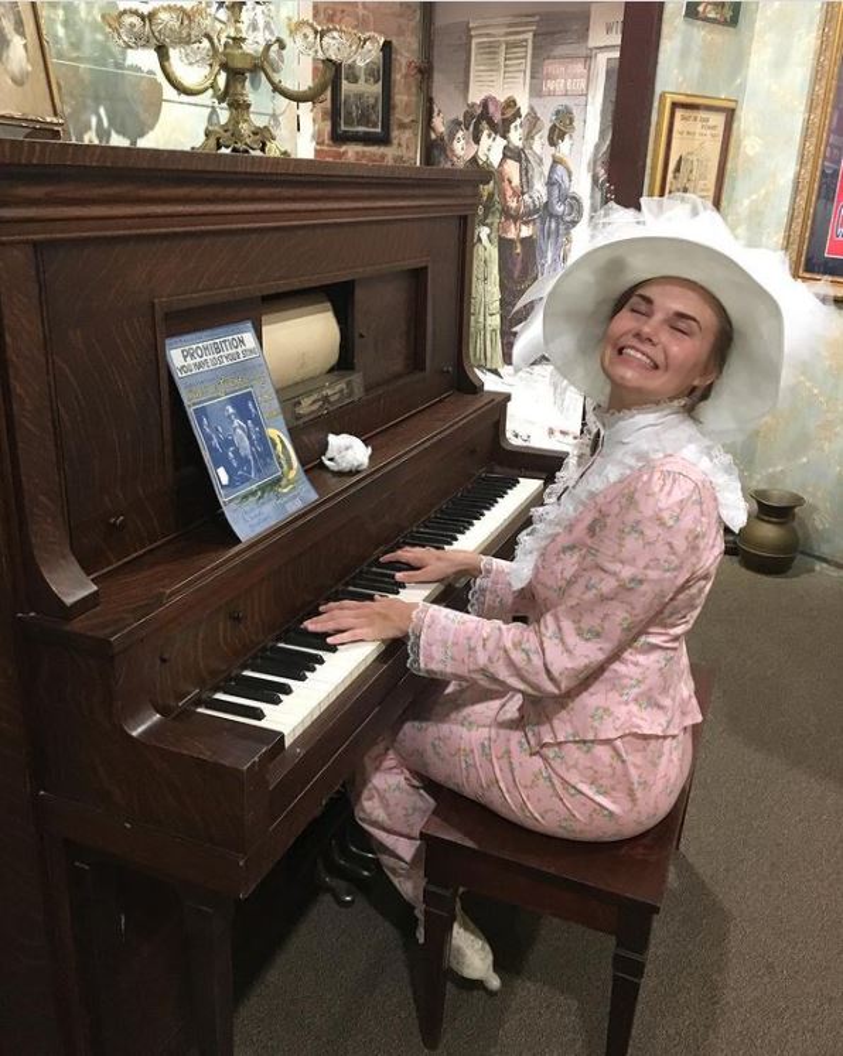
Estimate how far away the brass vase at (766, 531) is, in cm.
403.1
